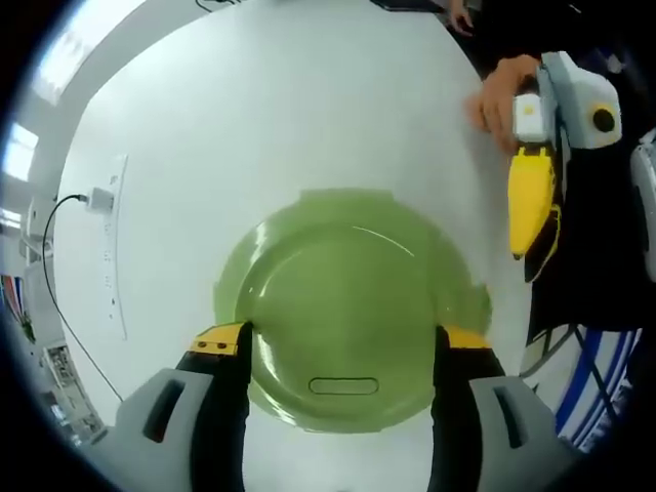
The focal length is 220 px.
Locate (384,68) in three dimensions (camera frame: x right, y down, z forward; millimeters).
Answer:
(63, -218, 212)

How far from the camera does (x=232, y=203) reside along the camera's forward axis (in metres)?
0.199

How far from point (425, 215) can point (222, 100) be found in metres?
0.280

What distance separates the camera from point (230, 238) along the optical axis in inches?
7.69

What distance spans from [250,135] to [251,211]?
8.7 cm

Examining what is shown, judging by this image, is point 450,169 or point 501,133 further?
point 450,169

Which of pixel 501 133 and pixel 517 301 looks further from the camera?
pixel 517 301

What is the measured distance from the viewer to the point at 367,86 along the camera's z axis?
0.208 m

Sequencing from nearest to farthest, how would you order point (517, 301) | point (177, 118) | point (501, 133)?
point (501, 133) < point (517, 301) < point (177, 118)

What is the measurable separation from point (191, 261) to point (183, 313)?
61mm

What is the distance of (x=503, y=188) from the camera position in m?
0.195

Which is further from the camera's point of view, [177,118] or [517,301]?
[177,118]

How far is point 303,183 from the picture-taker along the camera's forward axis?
19.9cm

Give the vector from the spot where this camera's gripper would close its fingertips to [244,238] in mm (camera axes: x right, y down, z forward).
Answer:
(-85, -50, 70)

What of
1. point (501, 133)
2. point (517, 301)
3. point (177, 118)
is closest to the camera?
point (501, 133)

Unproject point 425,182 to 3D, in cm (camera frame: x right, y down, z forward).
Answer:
(8.9, -5.4, 19.7)

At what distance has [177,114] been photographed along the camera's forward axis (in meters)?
0.212

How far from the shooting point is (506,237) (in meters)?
0.190

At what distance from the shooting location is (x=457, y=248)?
191 mm

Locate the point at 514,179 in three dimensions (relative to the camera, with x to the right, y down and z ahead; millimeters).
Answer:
(106, -34, 93)

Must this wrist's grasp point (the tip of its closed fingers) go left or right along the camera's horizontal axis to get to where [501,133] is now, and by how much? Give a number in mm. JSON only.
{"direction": "right", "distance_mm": 144}

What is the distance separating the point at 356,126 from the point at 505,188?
0.625 ft

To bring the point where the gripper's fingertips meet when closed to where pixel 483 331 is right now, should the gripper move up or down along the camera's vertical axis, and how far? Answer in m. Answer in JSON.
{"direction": "down", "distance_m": 0.054}

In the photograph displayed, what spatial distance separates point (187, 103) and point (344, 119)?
23.8 cm

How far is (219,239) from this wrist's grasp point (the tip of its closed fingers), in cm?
14.2

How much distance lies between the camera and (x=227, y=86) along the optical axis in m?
0.214

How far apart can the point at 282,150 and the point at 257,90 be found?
10.3cm
